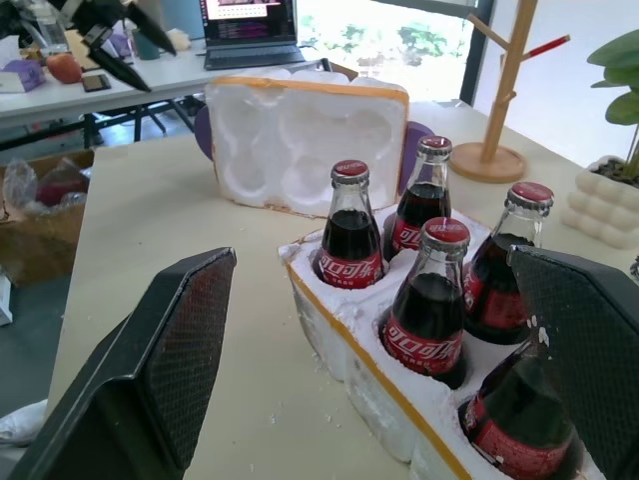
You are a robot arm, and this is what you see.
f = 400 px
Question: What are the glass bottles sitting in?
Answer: A white foam holder

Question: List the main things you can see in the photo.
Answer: Soda bottles, foam holder and lid, laptop, wooden stand, potted plant, tables, cardboard box, gripper fingers

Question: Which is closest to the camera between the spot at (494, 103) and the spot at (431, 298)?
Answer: The spot at (431, 298).

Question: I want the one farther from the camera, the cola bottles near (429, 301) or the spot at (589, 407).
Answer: The cola bottles near (429, 301).

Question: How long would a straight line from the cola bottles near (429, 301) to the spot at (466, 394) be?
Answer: 75 mm.

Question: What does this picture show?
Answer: A robot gripper's dark fingers reach over a pale table where glass bottles of dark soda sit in a white foam holder, with a laptop on another desk behind.

